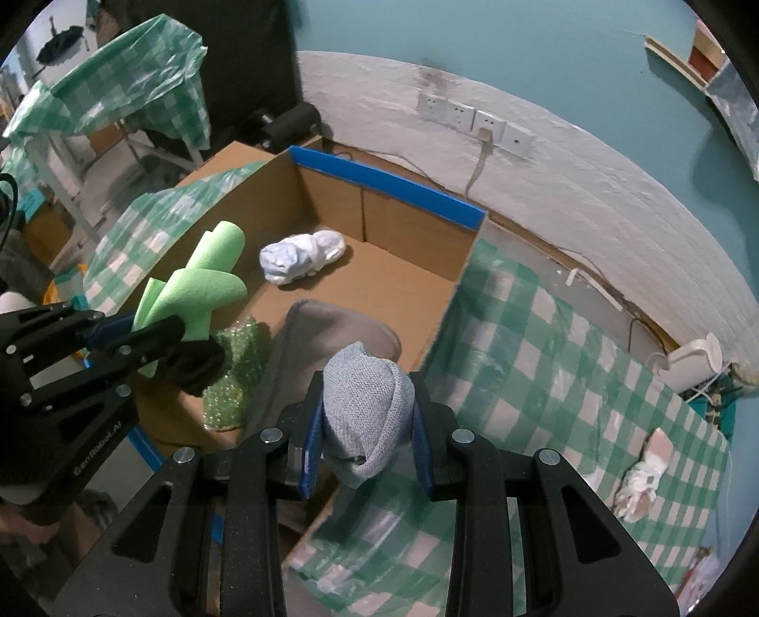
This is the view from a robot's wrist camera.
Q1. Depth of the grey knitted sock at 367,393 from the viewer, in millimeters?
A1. 96

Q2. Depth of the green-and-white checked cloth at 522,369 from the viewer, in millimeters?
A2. 252

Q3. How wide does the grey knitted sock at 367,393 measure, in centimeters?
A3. 3.0

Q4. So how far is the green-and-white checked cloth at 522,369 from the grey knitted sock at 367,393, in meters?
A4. 0.220

